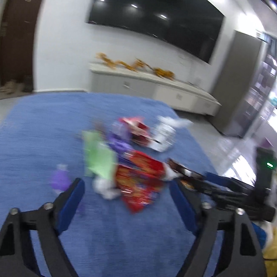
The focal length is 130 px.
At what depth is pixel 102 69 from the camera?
0.939m

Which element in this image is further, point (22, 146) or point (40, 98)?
point (40, 98)

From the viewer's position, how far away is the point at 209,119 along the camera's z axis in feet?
6.345

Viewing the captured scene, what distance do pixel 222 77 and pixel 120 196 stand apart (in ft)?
7.371

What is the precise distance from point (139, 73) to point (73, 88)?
2.340ft

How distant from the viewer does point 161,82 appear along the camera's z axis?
3.909ft

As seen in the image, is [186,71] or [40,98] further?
[186,71]

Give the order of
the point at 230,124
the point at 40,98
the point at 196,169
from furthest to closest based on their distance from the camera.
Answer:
1. the point at 230,124
2. the point at 40,98
3. the point at 196,169

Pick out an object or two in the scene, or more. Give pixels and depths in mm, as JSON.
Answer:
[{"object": "red snack bag", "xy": [140, 183], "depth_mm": 202}, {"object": "white scrap", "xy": [106, 188], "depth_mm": 184}]

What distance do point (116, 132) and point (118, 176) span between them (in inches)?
3.97

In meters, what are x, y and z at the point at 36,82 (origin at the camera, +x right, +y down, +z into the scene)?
(-1.072, -0.621, 0.979)

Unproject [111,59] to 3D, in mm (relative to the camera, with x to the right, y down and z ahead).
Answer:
(-262, -810, 1133)

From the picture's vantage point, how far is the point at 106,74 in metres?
0.961

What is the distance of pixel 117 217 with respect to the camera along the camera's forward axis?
0.167 m

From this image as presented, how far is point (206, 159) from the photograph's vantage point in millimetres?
336

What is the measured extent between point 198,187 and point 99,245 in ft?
0.575

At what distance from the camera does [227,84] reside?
1544 millimetres

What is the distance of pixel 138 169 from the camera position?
20.3cm
